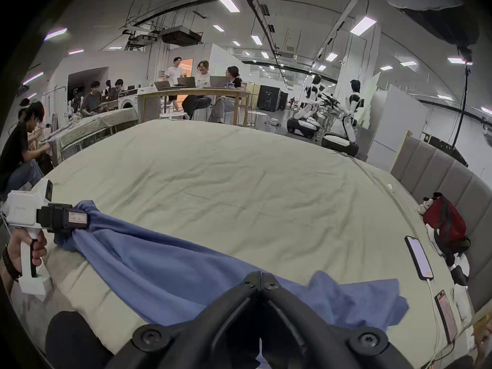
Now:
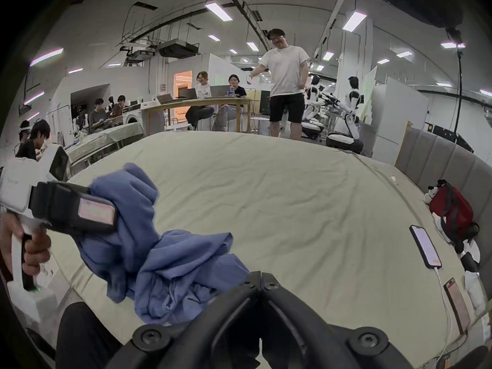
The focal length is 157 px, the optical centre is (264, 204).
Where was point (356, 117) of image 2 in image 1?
[354, 120]
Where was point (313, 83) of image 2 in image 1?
[314, 82]
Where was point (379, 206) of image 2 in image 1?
[376, 214]
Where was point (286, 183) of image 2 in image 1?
[286, 184]
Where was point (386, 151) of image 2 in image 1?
[381, 157]
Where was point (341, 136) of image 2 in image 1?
[338, 138]
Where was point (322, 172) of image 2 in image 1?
[321, 174]
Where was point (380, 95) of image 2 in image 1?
[380, 101]
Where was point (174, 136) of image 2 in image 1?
[169, 125]
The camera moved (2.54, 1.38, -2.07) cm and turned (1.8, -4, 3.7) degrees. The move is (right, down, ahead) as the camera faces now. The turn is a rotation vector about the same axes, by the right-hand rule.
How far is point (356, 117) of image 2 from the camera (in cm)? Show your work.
Same point in image 1: (354, 120)
Lens distortion: too large to triangulate
Depth ~ 228.0 cm
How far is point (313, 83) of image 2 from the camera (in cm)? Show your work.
Same point in image 1: (314, 82)
Lens distortion: too large to triangulate
Depth ~ 274.5 cm
